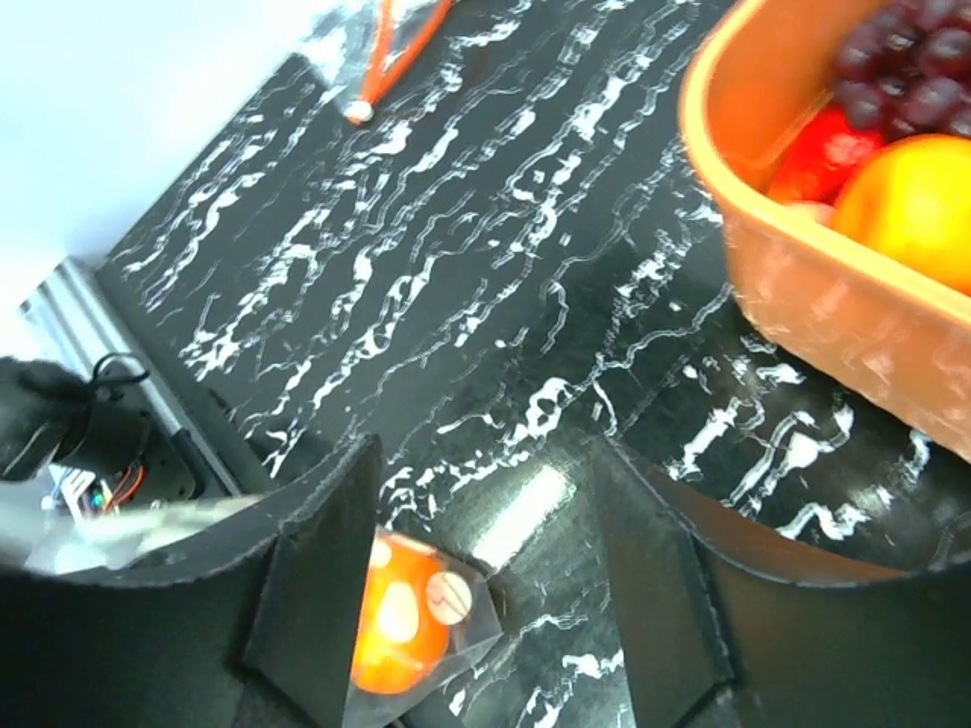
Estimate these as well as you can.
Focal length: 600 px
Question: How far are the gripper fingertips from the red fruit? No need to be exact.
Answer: About 29 cm.

